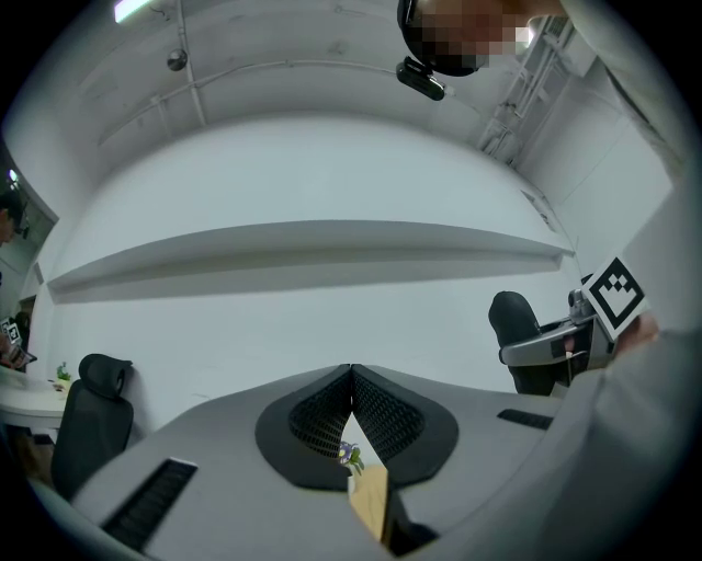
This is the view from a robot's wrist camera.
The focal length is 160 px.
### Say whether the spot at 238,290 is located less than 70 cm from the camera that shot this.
Yes.

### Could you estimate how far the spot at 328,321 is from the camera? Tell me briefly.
About 52 cm from the camera.

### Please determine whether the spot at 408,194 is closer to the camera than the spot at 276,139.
Yes.

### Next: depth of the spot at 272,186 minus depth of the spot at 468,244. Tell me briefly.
Just about -18 cm.

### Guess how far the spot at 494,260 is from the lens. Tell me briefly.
78 cm or so.

